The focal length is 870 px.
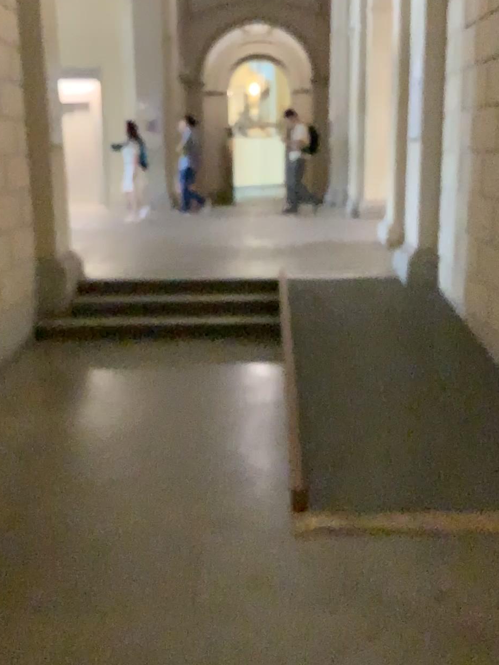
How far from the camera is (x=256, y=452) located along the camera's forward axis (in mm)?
4425

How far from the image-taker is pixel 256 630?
110 inches

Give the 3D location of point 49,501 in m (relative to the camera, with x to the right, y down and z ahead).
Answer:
(-0.88, 0.74, 3.84)

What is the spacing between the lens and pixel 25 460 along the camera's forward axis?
4326mm

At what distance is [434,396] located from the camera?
490 cm

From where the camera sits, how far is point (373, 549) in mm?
3357

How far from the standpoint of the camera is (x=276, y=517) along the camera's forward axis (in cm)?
368

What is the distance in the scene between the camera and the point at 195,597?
2999 mm

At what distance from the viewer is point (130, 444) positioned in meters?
4.55

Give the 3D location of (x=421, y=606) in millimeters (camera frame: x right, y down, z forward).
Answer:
(576, 917, 2935)

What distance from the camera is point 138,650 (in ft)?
8.79
